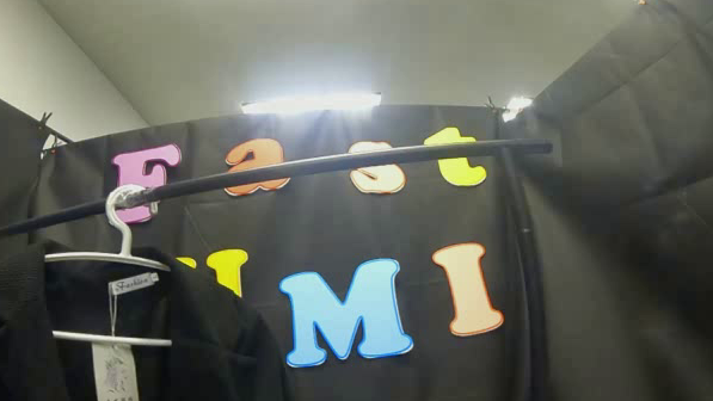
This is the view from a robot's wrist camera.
**Estimate depth: pixel <288, 254>.
[A] 2.21 m
[B] 4.37 m
[C] 1.11 m**
[C]

**Estimate depth: pixel <435, 51>.
[A] 5.31 m
[B] 2.65 m**
[B]

**Estimate depth: pixel <180, 217>.
[A] 1.63 m
[B] 1.16 m**
[B]

**Estimate depth: pixel <65, 98>.
[A] 3.94 m
[B] 2.03 m**
[B]

**Estimate depth: pixel <152, 195>.
[A] 0.89 m
[B] 0.58 m
[C] 0.38 m**
[C]

**Estimate depth: pixel <392, 13>.
[A] 1.26 m
[B] 2.31 m**
[B]

**Not the pixel distance, the real one: how far is pixel <65, 98> from pixel <435, 51>?
[A] 2.66 m
[B] 0.99 m
[C] 1.62 m
[D] 0.60 m**
[A]

